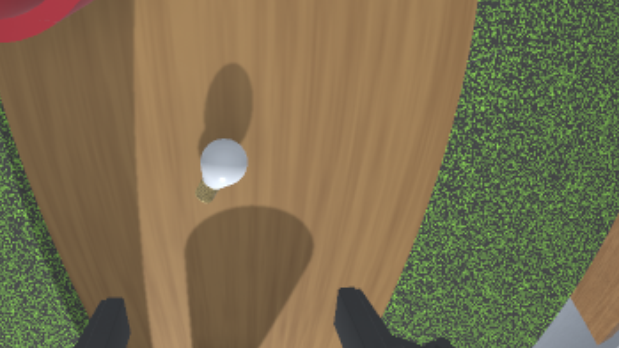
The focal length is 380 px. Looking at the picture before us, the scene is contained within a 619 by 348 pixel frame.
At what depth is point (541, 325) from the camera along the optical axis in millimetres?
494

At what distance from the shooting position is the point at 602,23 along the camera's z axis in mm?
219

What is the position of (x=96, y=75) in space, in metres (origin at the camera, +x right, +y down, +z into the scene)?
(-0.111, -0.053, 0.176)

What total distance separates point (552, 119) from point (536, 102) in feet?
0.095

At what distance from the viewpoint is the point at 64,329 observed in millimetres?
303

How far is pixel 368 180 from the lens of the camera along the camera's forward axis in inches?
9.99

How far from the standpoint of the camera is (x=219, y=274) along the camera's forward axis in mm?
282

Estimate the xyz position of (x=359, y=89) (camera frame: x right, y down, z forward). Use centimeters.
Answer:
(2.9, -4.7, 21.4)

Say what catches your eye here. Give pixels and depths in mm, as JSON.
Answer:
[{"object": "bulb", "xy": [220, 167], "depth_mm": 196}]

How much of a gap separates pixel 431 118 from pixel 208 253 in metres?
0.179

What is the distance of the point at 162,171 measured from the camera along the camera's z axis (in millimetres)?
219

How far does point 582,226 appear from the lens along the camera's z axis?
0.357 m

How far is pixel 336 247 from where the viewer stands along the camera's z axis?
0.286 meters

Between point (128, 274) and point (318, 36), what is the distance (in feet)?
0.729
